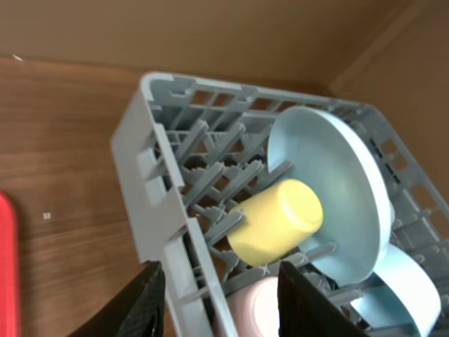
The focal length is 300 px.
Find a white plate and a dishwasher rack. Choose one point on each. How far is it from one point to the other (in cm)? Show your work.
White plate: pixel (313, 140), depth ≈ 29.7 cm
Dishwasher rack: pixel (189, 139), depth ≈ 32.2 cm
Difference in the image plane ≈ 12.4 cm
Depth difference = 32.2 - 29.7 = 2.5 cm
Straight-line distance = √(difference in the image plane² + depth difference²) = √(12.4² + 2.5²) = 12.6 cm
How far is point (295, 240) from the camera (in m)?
0.29
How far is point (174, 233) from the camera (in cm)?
25.2
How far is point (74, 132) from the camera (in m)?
0.34
